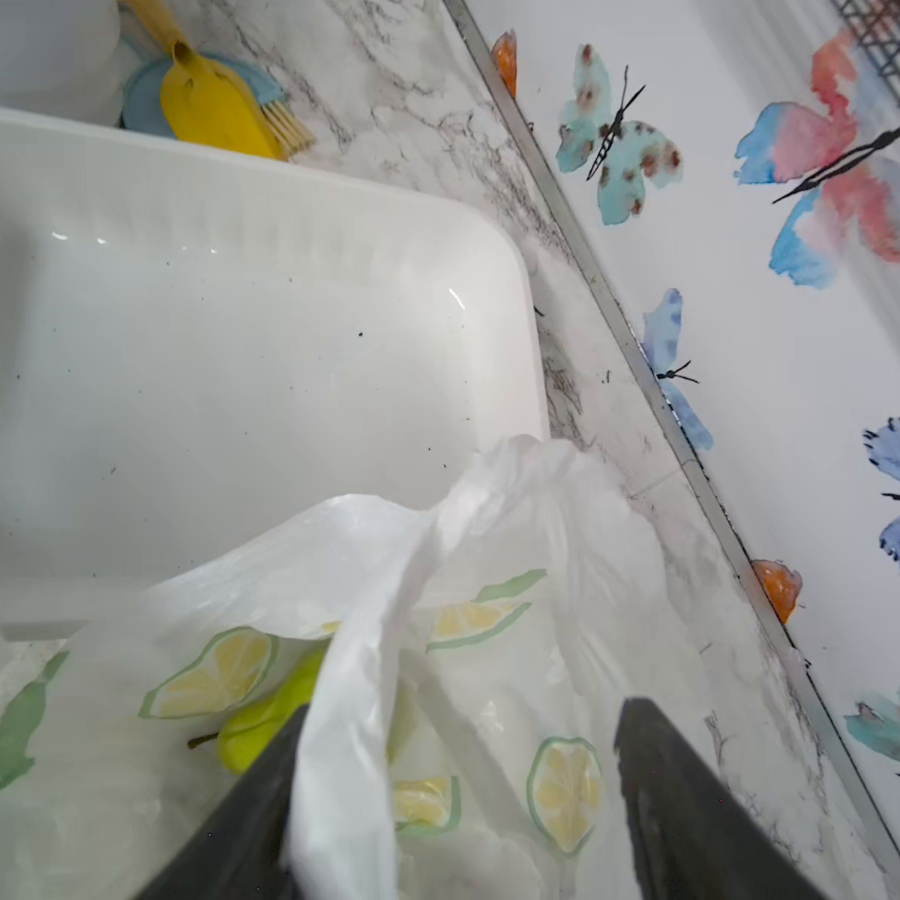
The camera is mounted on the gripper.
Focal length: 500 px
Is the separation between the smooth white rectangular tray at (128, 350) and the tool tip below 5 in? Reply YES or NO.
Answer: NO
